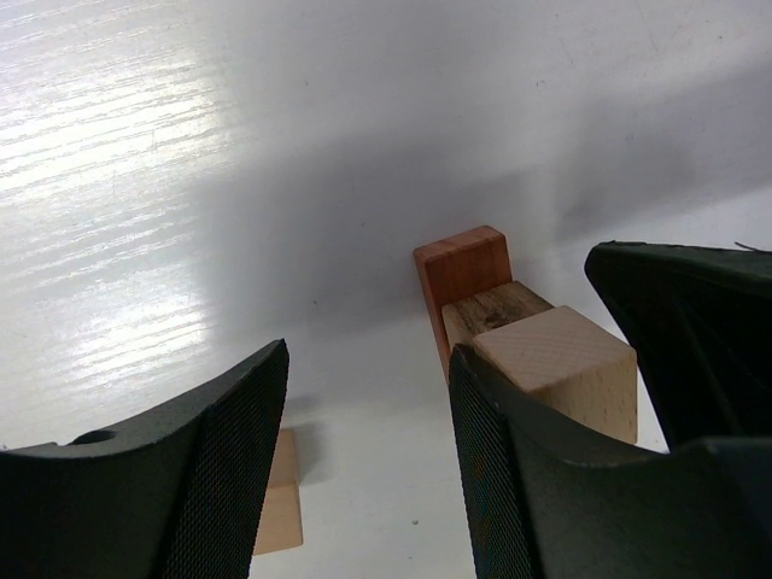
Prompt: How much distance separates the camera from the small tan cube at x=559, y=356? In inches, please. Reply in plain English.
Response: The camera is 4.6 inches from the small tan cube at x=559, y=356.

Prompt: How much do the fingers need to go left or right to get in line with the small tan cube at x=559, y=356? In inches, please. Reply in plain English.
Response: About 1.9 inches right, I think.

